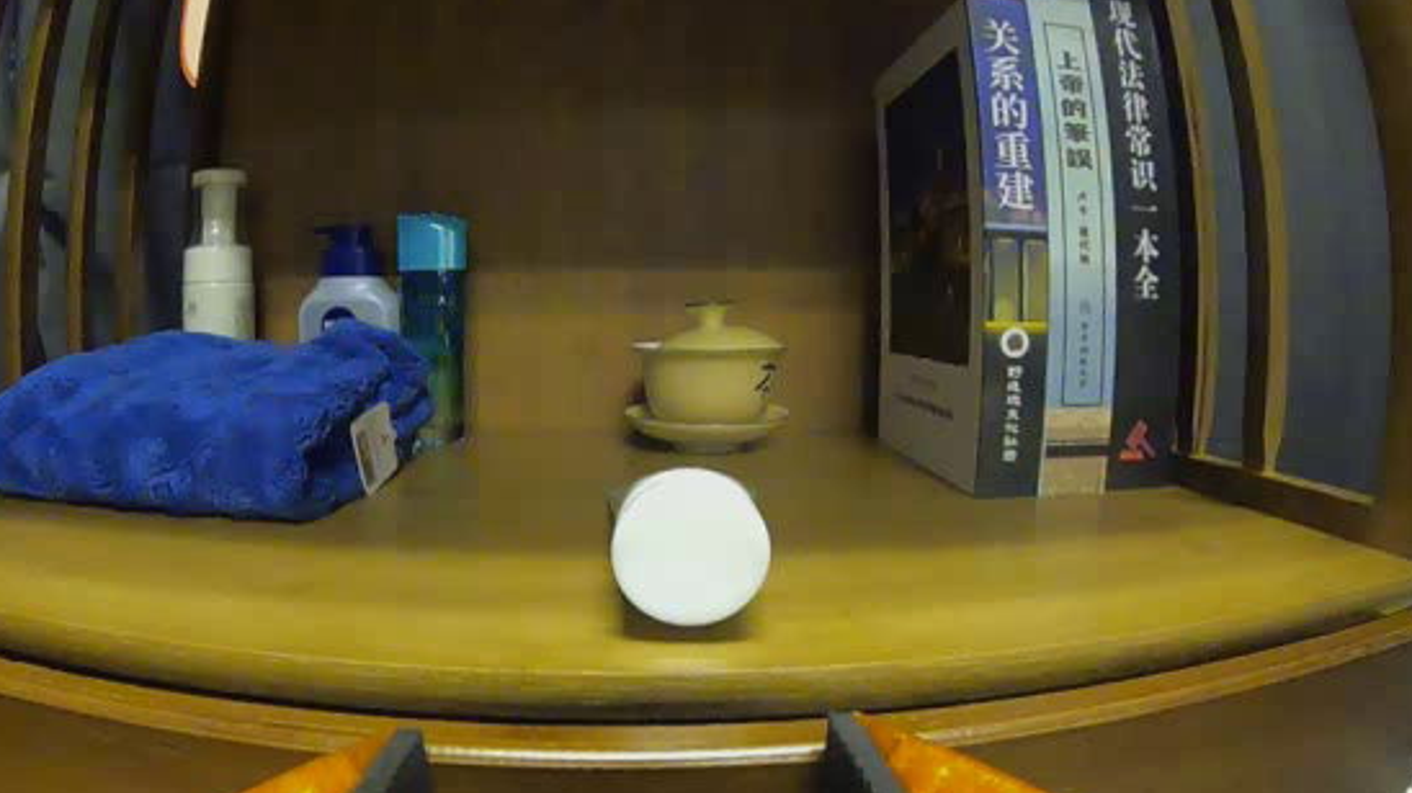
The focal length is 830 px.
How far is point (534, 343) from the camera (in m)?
0.53
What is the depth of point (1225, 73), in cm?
28.2
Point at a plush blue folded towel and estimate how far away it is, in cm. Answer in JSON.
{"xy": [194, 420], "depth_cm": 28.4}
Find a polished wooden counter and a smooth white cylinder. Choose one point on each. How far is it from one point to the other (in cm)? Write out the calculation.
Polished wooden counter: pixel (1016, 608), depth: about 19.9 cm
Smooth white cylinder: pixel (691, 549), depth: about 18.9 cm
Difference in the image plane: about 9.4 cm
Depth difference = 19.9 - 18.9 = 1.0 cm
Total distance = sqrt(difference in the image plane^2 + depth difference^2) = sqrt(9.4^2 + 1.0^2) = 9.5 cm
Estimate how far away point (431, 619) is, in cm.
20.1
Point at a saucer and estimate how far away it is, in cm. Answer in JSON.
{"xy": [707, 436], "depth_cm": 44.5}
